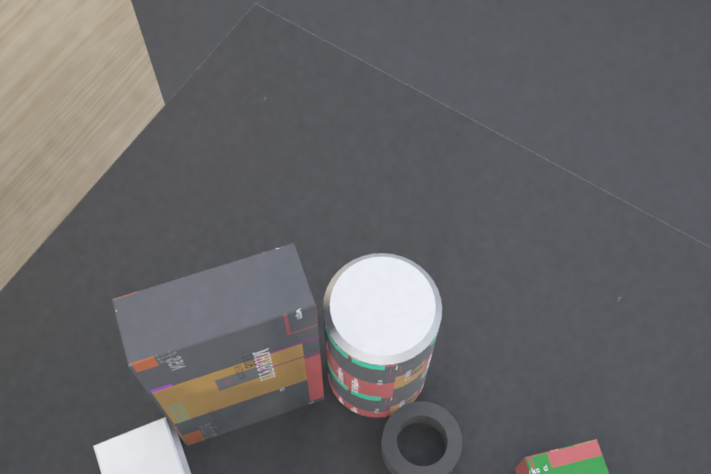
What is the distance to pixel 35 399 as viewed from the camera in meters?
0.60

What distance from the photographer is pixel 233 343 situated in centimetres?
44.9

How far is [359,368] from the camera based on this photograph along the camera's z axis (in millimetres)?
500

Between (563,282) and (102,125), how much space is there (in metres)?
0.55

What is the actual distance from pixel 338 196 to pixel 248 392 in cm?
18.8

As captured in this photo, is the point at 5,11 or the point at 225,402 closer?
the point at 225,402

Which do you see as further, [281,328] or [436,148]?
[436,148]

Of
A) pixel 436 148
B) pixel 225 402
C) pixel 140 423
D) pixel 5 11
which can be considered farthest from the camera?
pixel 5 11

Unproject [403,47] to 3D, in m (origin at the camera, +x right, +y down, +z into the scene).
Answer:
(0.089, -0.355, 1.689)

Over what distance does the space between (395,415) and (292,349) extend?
11.8cm

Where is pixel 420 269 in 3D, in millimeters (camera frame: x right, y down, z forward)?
(36, 18, 508)

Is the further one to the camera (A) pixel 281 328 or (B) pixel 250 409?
(B) pixel 250 409

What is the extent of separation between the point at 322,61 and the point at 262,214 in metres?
0.14

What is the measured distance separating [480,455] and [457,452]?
0.084ft

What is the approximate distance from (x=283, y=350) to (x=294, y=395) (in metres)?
0.09

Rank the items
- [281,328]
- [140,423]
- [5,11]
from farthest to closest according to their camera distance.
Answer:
[5,11]
[140,423]
[281,328]

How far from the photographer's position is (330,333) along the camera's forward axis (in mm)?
493

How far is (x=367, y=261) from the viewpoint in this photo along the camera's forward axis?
0.51m

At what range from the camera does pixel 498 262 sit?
642 millimetres

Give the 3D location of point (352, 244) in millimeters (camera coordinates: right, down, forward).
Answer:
(-2, 5, 647)

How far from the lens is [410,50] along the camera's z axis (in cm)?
168.6

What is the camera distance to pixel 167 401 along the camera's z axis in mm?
492

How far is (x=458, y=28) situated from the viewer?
1.71 meters
